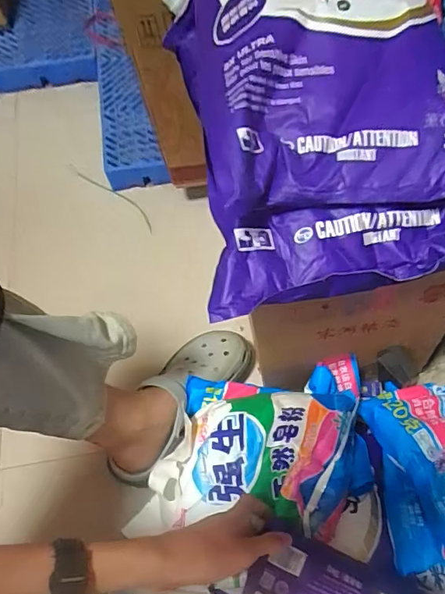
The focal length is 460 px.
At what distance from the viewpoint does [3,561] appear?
1.083 ft

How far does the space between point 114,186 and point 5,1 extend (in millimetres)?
617

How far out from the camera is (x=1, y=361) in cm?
45.6

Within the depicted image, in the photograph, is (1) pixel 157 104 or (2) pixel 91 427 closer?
(2) pixel 91 427

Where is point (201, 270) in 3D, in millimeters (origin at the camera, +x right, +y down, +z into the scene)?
(-33, -41, 1180)

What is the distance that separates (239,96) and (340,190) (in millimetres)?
119

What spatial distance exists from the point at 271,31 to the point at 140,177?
0.584 metres

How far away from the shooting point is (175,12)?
0.708 m

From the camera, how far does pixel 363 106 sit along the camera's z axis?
460 millimetres

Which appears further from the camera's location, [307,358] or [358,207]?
[307,358]

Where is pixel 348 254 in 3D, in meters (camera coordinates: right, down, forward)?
(0.132, -0.035, 0.464)

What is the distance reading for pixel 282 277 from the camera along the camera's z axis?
1.555 ft

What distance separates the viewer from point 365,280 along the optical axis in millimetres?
473

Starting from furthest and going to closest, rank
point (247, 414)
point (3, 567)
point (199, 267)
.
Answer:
point (199, 267) > point (247, 414) > point (3, 567)

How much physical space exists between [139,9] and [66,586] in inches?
27.71

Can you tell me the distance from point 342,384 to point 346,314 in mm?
158

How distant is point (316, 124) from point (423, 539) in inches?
19.00

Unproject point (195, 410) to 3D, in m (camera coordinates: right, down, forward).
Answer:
(-0.034, 0.177, 0.677)

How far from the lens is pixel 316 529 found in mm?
506

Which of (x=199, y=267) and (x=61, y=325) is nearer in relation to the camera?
(x=61, y=325)

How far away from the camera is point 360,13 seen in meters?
0.480

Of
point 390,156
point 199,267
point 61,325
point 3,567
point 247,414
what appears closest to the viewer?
point 3,567

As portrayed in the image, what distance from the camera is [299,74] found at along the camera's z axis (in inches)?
18.79
